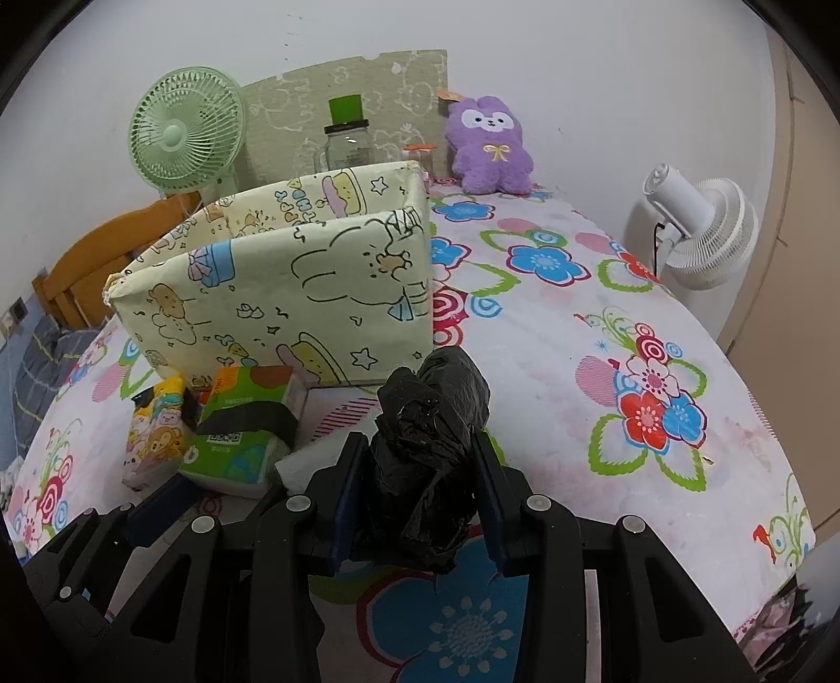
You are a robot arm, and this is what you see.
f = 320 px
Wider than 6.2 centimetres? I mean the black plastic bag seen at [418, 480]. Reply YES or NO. NO.
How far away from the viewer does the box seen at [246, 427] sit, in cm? It's roughly 13.8 centimetres from the lens.
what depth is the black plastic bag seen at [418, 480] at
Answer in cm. The camera is 9.2 centimetres from the black plastic bag seen at [418, 480].
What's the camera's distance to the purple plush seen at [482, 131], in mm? About 425 millimetres.
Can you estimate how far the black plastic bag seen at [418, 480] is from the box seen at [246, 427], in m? Best guess: 0.094 metres.
